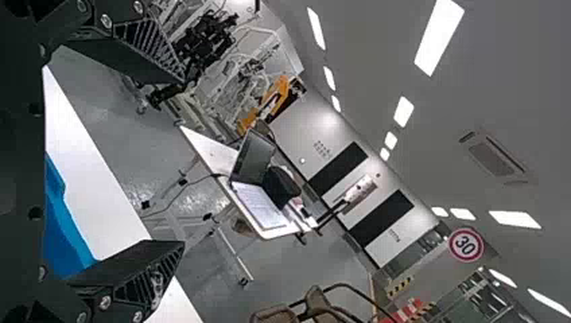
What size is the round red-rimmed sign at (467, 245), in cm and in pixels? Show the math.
Real size ≈ 48.9 cm
Endpoints: (449, 245), (484, 245)
Apparent size = 484 - 449 = 35 px
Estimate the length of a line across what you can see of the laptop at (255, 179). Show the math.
Real size ≈ 38.1 cm
Endpoints: (247, 134), (264, 228)
Apparent size = √((264 - 247)² + (228 - 134)²) = 96 px
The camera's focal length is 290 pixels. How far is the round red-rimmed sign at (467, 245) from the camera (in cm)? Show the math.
Distance = focal length × real size / apparent size = 290 × 48.9 / 35 = 405.2 cm
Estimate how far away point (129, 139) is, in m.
2.394
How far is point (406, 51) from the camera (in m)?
3.659
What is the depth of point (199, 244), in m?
2.080
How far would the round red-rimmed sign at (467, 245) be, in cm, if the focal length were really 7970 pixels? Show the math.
Distance = focal length × real size / apparent size = 7970 × 48.9 / 35 = 11135.2 cm
